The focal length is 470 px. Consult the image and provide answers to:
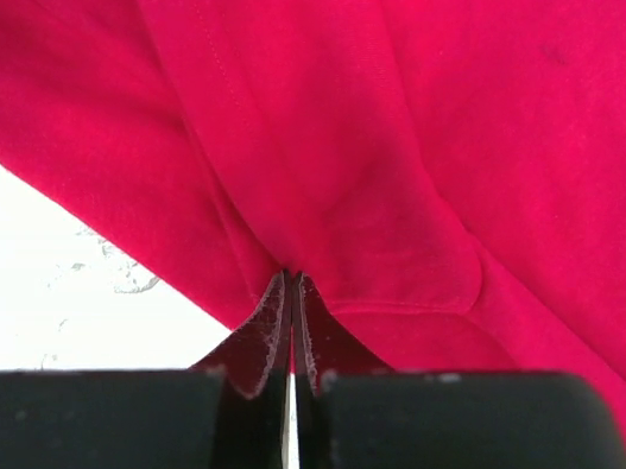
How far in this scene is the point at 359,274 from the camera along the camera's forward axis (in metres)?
0.155

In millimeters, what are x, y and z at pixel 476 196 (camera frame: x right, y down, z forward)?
(58, -13, 164)

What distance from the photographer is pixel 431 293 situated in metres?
0.155

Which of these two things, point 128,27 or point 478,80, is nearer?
point 128,27

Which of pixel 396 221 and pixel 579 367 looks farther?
pixel 579 367

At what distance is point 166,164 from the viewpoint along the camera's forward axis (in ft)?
0.473

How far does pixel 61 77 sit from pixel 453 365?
0.162 meters

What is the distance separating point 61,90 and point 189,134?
40 mm

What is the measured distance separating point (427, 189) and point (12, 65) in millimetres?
132

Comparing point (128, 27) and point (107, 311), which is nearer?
point (128, 27)

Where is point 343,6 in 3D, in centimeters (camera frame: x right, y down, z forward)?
(0.9, -6.8, 13.7)

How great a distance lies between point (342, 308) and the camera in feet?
0.511

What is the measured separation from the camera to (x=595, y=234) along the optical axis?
0.575 ft

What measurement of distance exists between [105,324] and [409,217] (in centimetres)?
10.8

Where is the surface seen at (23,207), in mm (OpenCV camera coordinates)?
(-93, -9, 145)

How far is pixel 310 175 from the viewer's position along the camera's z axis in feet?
0.494

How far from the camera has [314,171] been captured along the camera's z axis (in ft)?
0.494

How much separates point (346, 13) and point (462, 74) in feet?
0.152

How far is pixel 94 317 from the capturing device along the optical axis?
0.510 feet

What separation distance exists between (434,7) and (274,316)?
0.373 feet

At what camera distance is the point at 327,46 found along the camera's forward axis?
14.0cm
